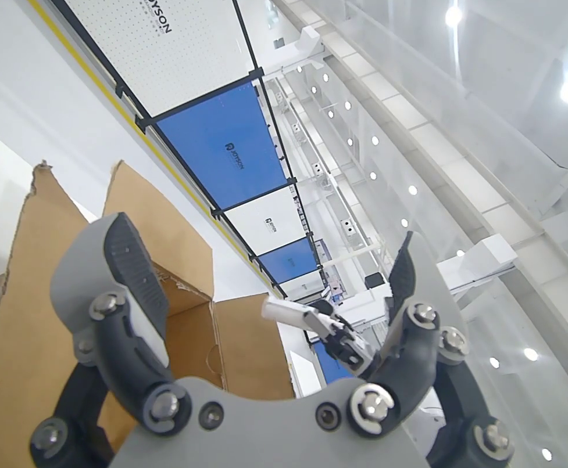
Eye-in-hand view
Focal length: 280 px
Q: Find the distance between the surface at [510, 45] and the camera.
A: 3.50 m.
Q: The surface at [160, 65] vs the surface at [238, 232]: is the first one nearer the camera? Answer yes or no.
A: Yes.
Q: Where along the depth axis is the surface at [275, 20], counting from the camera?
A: 7.01 m.
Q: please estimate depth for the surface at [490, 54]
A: 3.80 m.
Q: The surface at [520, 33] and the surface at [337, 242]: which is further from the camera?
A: The surface at [337, 242].
